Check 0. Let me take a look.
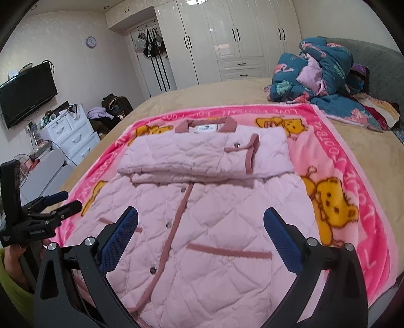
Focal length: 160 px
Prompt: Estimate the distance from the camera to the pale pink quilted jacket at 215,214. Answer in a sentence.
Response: The distance between the lens and the pale pink quilted jacket at 215,214 is 11.2 in.

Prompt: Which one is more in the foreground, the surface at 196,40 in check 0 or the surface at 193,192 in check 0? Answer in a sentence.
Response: Between the surface at 193,192 in check 0 and the surface at 196,40 in check 0, the nearer to the camera turns out to be the surface at 193,192 in check 0.

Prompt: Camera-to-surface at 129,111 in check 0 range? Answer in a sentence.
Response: The distance between the camera and the surface at 129,111 in check 0 comes out to 80.5 in.

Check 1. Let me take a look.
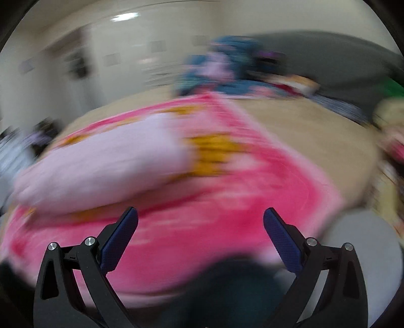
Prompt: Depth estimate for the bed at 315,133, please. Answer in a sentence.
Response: From where the picture was taken, the bed at 315,133 is about 16.3 in away.

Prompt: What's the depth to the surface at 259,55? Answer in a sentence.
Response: The distance between the lens and the surface at 259,55 is 40.5 in.

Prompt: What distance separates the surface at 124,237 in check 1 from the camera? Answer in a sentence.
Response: The distance between the lens and the surface at 124,237 in check 1 is 3.4 in.

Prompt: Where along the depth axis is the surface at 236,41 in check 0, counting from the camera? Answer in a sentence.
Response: Relative to the camera, the surface at 236,41 in check 0 sits at a depth of 72.8 in.

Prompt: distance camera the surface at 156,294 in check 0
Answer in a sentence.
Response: The distance from the camera to the surface at 156,294 in check 0 is 6.8 in.

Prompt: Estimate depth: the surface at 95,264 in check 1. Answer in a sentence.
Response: The estimated depth of the surface at 95,264 in check 1 from the camera is 1.9 in.

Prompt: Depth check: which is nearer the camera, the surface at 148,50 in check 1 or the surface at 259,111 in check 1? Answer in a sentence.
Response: Between the surface at 148,50 in check 1 and the surface at 259,111 in check 1, the one that comes first in depth is the surface at 259,111 in check 1.

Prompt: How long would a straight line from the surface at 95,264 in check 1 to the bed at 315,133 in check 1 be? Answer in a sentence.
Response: The direct distance between the surface at 95,264 in check 1 and the bed at 315,133 in check 1 works out to 23.4 in.

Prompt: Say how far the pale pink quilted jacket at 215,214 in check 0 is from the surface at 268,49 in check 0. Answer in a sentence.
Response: The direct distance between the pale pink quilted jacket at 215,214 in check 0 and the surface at 268,49 in check 0 works out to 108.8 in.

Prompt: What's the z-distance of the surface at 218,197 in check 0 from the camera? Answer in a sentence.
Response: The surface at 218,197 in check 0 is at a depth of 12.5 in.

